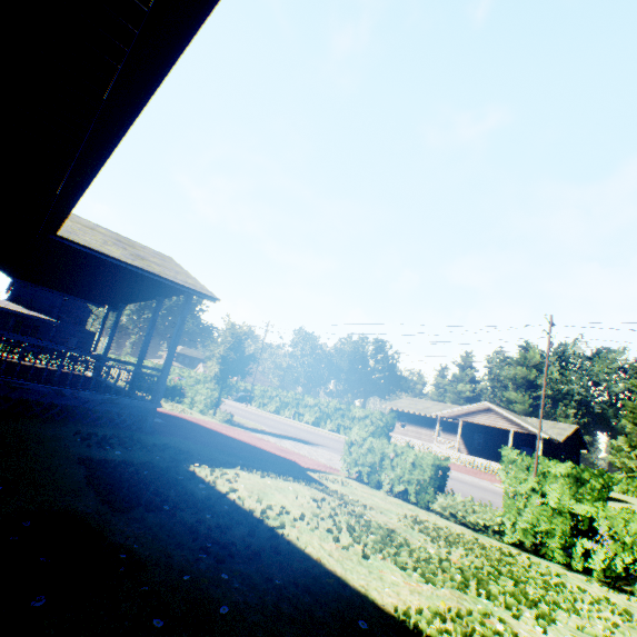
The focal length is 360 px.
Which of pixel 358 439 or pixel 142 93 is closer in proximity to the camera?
pixel 142 93

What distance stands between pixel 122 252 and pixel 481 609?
10.9 metres

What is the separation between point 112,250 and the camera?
9604 mm

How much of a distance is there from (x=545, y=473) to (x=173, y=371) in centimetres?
6540

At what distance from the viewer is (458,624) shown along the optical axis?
3.42 m

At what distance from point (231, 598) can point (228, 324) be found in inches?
856

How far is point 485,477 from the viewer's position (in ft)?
93.0

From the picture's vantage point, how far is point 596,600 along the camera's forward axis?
22.3 feet

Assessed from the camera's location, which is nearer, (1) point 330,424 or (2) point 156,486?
(2) point 156,486

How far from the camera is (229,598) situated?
3.06 meters

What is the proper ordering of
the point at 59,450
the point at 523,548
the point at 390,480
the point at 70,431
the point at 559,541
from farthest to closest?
1. the point at 390,480
2. the point at 523,548
3. the point at 559,541
4. the point at 70,431
5. the point at 59,450

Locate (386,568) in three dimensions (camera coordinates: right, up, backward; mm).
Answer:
(875, -3258, -4489)

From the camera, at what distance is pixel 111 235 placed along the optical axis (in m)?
12.7

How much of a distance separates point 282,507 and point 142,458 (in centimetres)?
313

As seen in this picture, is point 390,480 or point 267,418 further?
point 267,418

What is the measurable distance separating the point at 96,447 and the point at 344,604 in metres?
5.91

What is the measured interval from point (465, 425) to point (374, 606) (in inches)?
1710

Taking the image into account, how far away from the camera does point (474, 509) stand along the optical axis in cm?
1095

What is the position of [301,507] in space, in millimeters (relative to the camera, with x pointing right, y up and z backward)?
(-305, -3413, -6233)

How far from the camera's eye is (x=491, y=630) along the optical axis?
3.49 m

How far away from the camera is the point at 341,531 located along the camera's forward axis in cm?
546

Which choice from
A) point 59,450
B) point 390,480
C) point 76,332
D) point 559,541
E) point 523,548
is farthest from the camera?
point 76,332

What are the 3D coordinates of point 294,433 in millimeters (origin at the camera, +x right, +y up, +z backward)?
(-1945, -9092, -27508)
